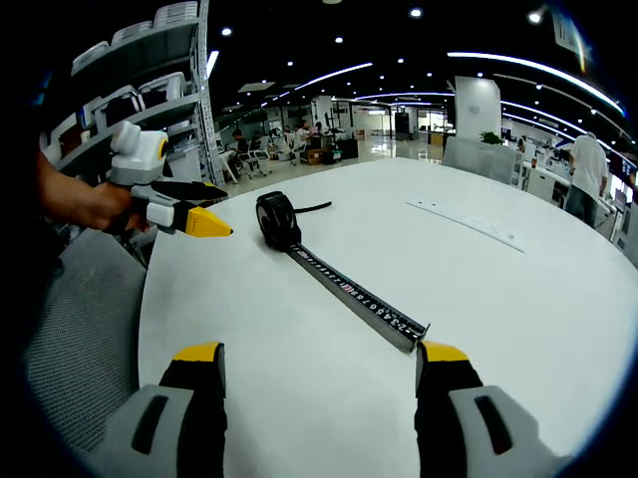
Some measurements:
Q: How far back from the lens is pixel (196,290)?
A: 26.9 centimetres.
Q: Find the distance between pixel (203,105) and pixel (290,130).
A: 516.6 centimetres.
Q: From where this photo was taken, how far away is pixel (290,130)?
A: 524.9 centimetres.
